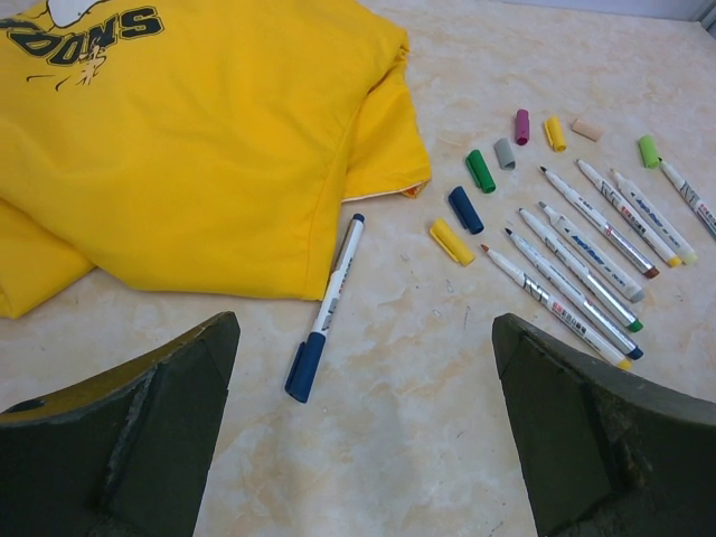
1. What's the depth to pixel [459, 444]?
Close to 10.3 inches.
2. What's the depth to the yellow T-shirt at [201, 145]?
Close to 10.5 inches.
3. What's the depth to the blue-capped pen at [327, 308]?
Close to 10.9 inches.
